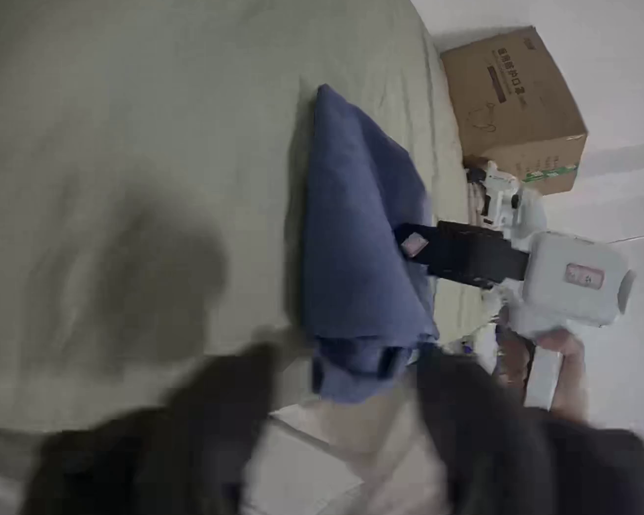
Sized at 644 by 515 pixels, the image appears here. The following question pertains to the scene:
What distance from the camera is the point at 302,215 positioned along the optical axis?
0.633 feet

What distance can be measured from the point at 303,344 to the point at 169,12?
0.227 metres

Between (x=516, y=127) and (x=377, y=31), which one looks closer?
(x=377, y=31)

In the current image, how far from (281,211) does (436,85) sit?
2.568 feet

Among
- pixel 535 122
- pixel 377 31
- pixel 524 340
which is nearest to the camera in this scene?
pixel 524 340

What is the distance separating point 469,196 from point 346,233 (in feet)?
2.751

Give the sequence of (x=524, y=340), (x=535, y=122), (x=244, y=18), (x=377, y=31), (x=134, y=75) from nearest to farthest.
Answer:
(x=134, y=75) < (x=244, y=18) < (x=524, y=340) < (x=377, y=31) < (x=535, y=122)

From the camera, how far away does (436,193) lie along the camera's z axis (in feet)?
1.542

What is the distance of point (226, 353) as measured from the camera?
13.9 cm

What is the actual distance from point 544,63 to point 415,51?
0.724m

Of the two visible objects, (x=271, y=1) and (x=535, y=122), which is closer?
(x=271, y=1)

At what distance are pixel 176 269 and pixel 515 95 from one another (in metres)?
1.197

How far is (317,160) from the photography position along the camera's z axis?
18.9 cm

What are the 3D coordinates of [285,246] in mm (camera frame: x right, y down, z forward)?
(-24, -7, 179)

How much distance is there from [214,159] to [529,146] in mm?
1043

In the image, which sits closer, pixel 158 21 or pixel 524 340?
pixel 158 21

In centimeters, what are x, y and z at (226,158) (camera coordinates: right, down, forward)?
(-5.4, -5.4, 14.5)

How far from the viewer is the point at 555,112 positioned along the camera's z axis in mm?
665

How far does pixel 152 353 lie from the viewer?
10.9cm

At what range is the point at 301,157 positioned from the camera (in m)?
0.194

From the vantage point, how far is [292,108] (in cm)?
18.7

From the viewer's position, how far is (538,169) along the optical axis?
2.840ft

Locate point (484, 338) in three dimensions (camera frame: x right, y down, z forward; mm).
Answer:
(720, 381, 1090)
